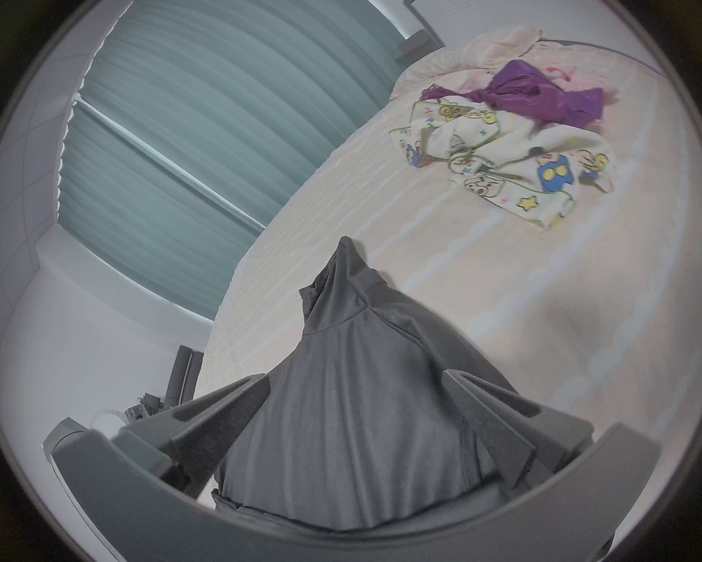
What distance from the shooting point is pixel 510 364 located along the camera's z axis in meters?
0.101

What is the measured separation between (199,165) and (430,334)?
1.778m

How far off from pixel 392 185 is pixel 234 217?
1570mm

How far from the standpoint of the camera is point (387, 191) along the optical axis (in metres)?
0.321

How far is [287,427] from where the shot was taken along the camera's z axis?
20.5 centimetres

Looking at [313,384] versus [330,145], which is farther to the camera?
[330,145]

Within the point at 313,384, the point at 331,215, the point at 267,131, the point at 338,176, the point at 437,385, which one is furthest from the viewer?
the point at 267,131

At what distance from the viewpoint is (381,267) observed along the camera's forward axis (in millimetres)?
240

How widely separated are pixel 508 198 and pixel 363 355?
0.221m

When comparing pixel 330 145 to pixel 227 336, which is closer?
pixel 227 336

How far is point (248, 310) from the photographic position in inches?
22.18

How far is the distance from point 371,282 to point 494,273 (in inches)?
4.65

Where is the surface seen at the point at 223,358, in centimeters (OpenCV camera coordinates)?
(-42.8, 26.0, 54.1)

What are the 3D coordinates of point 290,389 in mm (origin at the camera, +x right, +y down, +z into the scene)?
(-84, 152, 237)

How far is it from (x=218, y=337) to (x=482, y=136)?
1040 mm

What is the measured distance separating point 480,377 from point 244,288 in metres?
0.857

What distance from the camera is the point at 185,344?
1703 millimetres

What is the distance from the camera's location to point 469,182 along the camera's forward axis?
7.52 inches

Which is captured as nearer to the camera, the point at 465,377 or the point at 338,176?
the point at 465,377

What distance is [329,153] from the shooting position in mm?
1240

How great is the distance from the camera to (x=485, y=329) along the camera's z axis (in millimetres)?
126

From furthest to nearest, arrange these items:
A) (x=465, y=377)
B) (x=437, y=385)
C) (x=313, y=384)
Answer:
1. (x=313, y=384)
2. (x=437, y=385)
3. (x=465, y=377)

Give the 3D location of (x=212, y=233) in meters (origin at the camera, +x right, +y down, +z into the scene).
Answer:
(-1.253, -0.435, 1.457)
